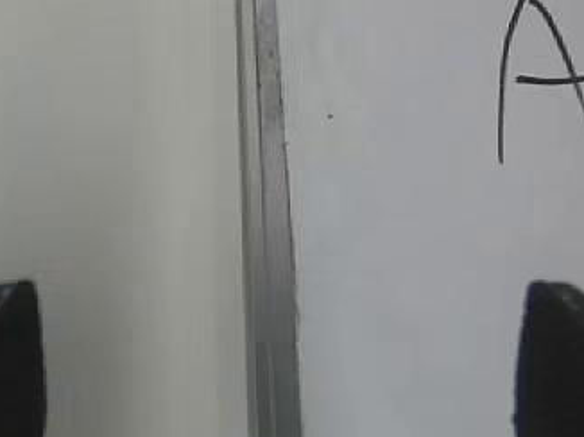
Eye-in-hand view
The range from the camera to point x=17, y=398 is 11.5 cm.
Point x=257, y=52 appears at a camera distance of 39.3 cm.
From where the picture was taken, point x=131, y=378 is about 33.5 cm away.
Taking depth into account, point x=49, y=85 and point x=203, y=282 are 11.4 cm apart.
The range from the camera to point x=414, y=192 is 37.0 cm.
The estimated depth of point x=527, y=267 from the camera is 36.0 cm.
